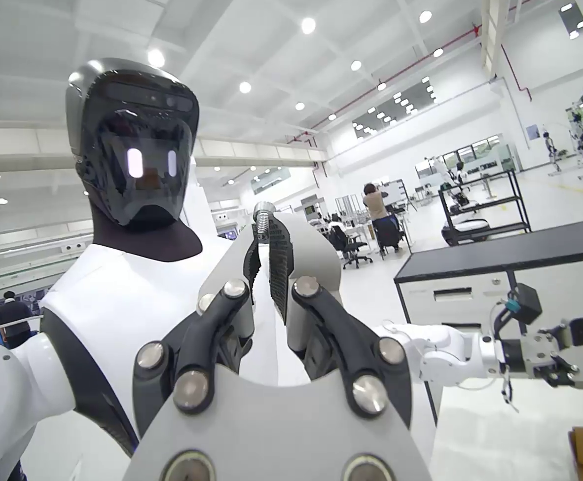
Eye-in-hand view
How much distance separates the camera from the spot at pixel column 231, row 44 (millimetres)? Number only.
3471
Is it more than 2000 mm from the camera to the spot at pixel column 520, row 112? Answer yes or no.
yes
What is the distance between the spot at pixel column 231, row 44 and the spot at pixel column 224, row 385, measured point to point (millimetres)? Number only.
4718
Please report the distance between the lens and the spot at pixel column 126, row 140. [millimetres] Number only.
286
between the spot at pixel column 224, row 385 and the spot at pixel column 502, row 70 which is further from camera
spot at pixel column 502, row 70
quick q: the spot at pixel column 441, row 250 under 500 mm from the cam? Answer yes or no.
no
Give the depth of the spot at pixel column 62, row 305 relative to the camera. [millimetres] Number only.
247
